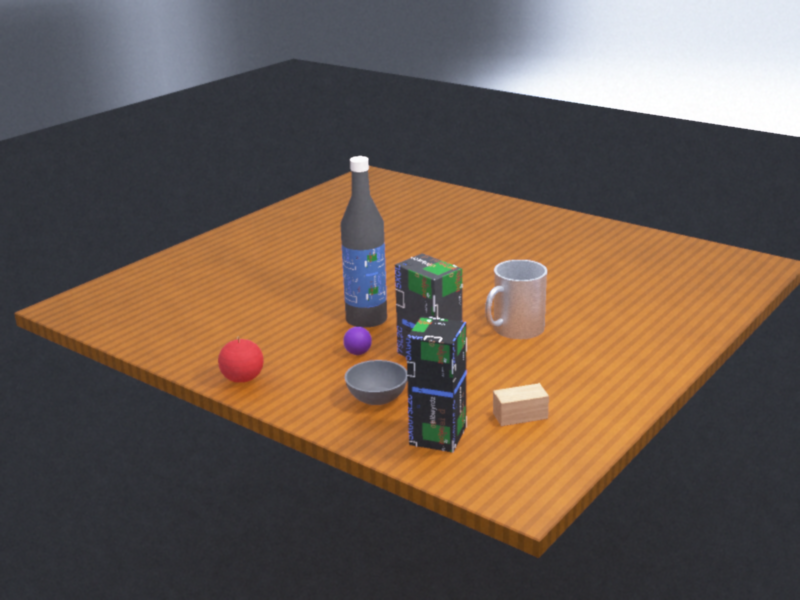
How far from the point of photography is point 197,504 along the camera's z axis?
8.952ft

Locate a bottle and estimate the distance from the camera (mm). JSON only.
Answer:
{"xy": [363, 253], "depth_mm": 1752}

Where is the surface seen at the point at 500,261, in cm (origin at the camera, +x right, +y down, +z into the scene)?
(20.4, -7.8, 206.3)

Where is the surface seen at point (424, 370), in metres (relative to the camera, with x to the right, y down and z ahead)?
(0.034, 0.098, 1.411)

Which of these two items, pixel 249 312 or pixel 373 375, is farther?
pixel 249 312

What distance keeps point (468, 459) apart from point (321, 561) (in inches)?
46.62

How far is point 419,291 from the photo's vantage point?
162.8 centimetres

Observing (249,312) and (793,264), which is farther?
(793,264)

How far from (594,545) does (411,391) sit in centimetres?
129.1

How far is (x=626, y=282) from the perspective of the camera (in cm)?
195.6

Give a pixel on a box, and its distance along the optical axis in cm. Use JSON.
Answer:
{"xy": [436, 383], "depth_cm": 141.3}

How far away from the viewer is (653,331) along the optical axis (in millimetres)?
1772

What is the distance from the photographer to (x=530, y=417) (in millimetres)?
1519

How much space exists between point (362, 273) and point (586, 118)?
449.0 cm

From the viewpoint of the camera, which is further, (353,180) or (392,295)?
(392,295)

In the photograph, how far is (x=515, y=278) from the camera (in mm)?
1804

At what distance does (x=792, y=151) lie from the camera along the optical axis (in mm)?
5318

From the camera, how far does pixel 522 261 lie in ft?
5.871

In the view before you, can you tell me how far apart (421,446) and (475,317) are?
16.78 inches
